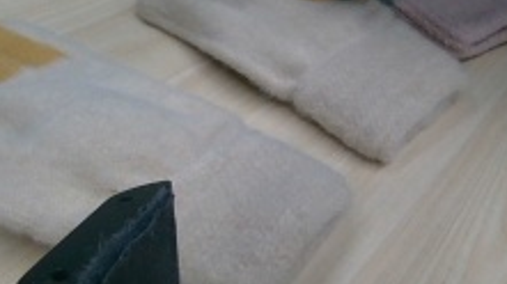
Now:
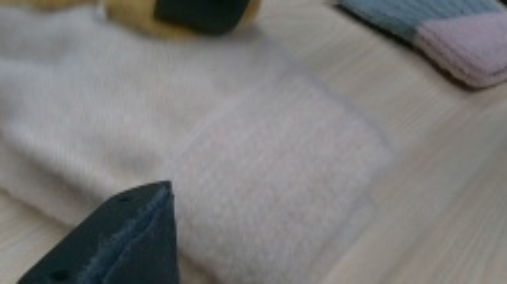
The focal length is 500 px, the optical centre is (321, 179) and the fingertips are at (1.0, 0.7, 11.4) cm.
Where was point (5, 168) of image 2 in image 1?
out of view
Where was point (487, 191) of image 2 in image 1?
[472, 168]
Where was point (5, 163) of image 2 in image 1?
out of view
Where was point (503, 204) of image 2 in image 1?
[490, 181]
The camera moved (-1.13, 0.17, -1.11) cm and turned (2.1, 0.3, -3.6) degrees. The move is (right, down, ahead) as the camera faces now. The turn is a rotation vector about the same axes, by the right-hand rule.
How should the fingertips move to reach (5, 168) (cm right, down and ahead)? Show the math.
Same point in image 1: out of view, so can't triangulate
Depth by eye ≈ 17.2 cm
Right of the camera = (x − centre x) × depth / focal length = (5 − 321) × 17.2 / 500 = -10.9 cm
Down from the camera = (y − centre y) × depth / focal length = (168 − 179) × 17.2 / 500 = -0.4 cm
Offset = (right, down, depth) − fingertips = (-10.9, -0.4, 17.2) − (1.0, 0.7, 11.4) = (-11.9, -1.1, 5.8) cm
Between the fingers? no
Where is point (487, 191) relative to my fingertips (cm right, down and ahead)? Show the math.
Same point in image 1: (472, 168)
Lens distortion: small
With the camera's turn undone = (472, 168) rotated by (-2.1, -0.3, 3.6) degrees = (469, 196)
Parallax in x = 469 − 487 = -18 px
Pixels from centre = 469 − 321 = 148 px
Depth = (focal length × move right − pixels from centre × move ahead) / parallax = (500 × (-1.13) − 148 × (-1.11)) / (-18) = (-565 − (-164.28)) / (-18) = -400.72 / (-18) = 22.3 cm
Right of the camera = (x − centre x) × depth / focal length = (487 − 321) × 22.3 / 500 = 7.4 cm
Down from the camera = (y − centre y) × depth / focal length = (191 − 179) × 22.3 / 500 = 0.5 cm
Offset = (right, down, depth) − fingertips = (7.4, 0.5, 22.3) − (1.0, 0.7, 11.4) = (6.4, -0.2, 10.9) cm
Between the fingers? no
